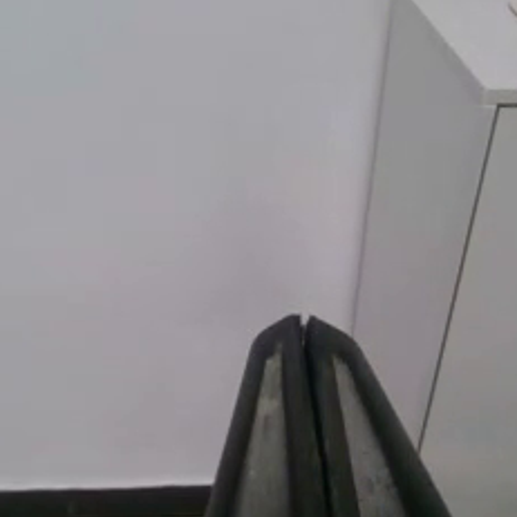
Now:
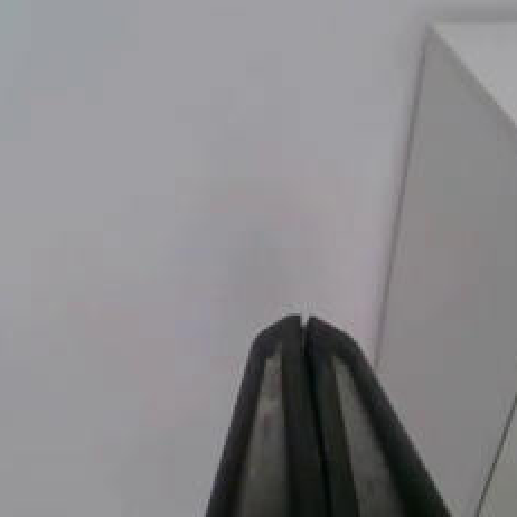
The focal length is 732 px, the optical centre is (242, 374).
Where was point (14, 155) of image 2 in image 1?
[42, 99]
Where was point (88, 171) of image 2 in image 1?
[105, 114]
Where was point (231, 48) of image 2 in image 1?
[228, 5]
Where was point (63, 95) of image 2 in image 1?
[85, 45]
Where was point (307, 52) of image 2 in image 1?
[293, 10]
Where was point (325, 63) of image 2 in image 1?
[308, 20]
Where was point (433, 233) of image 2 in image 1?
[398, 162]
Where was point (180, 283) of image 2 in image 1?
[183, 217]
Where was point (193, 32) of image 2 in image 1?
out of view
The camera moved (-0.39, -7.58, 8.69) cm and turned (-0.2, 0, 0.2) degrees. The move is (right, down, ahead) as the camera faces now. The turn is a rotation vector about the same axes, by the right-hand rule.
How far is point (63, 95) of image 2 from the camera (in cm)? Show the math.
Same point in image 1: (85, 45)
Lens distortion: small
Corrected for the turn = (85, 45) rotated by (0.2, 0, -0.2) degrees = (84, 42)
Disparity in y = 42 - 95 = -53 px
Pixels from centre = 42 - 374 = -332 px
Depth = (focal length × move down - pixels from centre × move ahead) / disparity = (732 × (-7.58) - (-332) × 8.69) / (-53) = (-5548.56 - (-2885.08)) / (-53) = -2663.48 / (-53) = 50.3 cm
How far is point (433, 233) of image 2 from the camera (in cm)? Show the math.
Same point in image 1: (398, 162)
Lens distortion: small
Corrected for the turn = (398, 162) rotated by (0.2, 0, -0.2) degrees = (397, 159)
Disparity in y = 159 - 233 = -74 px
Pixels from centre = 159 - 374 = -215 px
Depth = (focal length × move down - pixels from centre × move ahead) / disparity = (732 × (-7.58) - (-215) × 8.69) / (-74) = (-5548.56 - (-1868.35)) / (-74) = -3680.21 / (-74) = 49.7 cm
